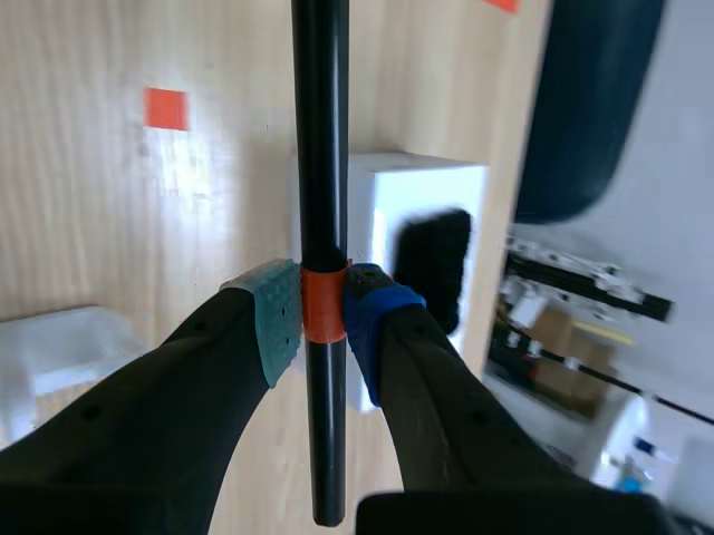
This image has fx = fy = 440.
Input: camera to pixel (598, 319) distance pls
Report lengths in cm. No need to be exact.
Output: 204
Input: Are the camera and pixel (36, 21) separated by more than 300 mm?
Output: No.
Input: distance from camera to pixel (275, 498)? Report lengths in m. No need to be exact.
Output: 0.37
